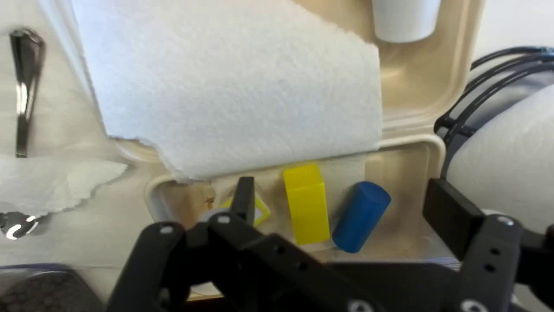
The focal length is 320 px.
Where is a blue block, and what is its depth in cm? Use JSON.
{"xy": [361, 216], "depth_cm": 26.3}
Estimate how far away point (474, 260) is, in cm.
8.7
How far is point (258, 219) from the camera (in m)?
0.246
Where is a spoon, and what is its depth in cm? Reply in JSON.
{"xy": [26, 91], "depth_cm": 22.4}
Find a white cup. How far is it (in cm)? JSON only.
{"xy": [404, 19], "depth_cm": 18.9}
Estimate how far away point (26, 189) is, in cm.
25.6
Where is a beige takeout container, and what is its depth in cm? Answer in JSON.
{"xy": [426, 141], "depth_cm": 23.0}
